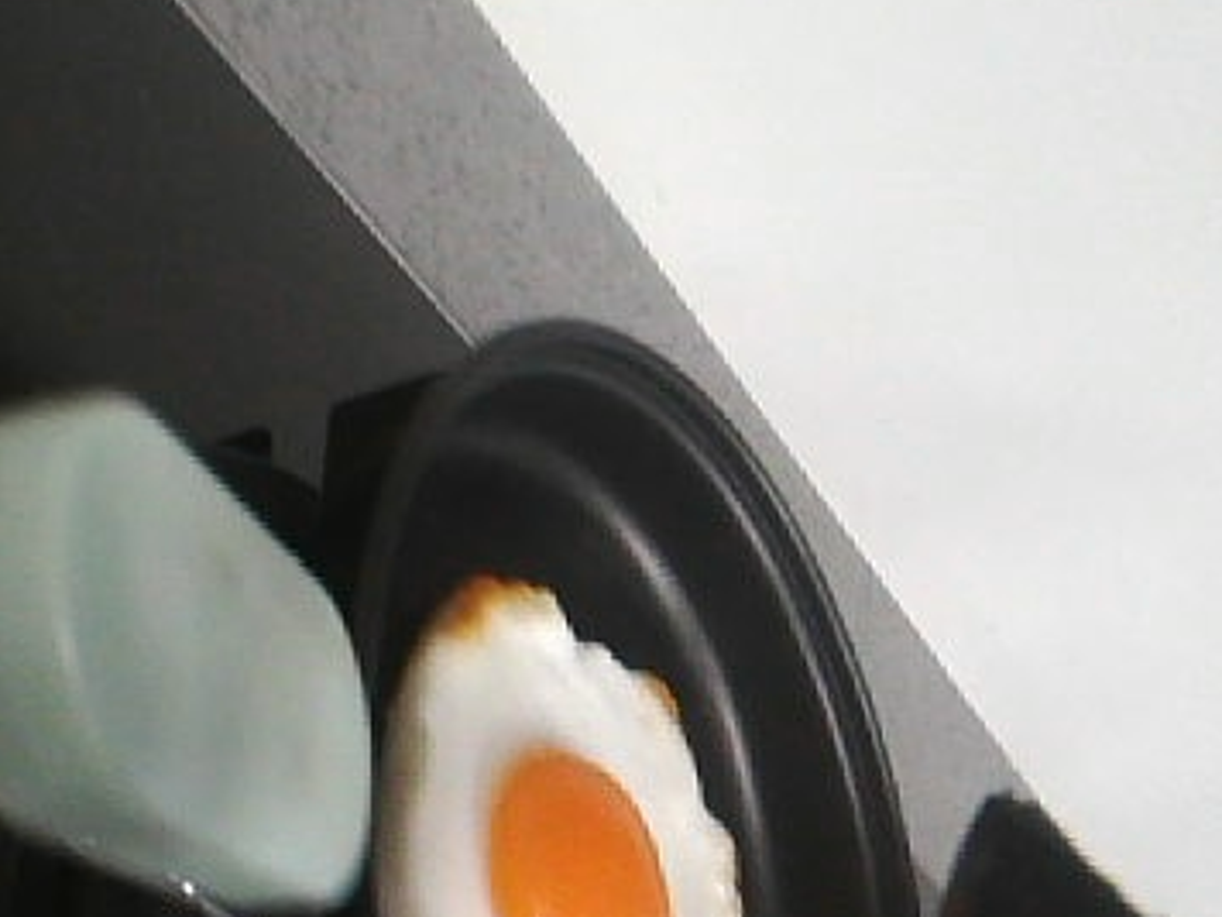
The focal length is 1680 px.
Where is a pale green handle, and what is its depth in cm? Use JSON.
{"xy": [142, 664], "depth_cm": 11.9}
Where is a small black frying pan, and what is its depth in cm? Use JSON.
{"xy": [561, 461], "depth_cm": 27.1}
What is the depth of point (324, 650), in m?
0.156
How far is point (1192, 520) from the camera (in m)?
0.556
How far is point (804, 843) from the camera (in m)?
0.302
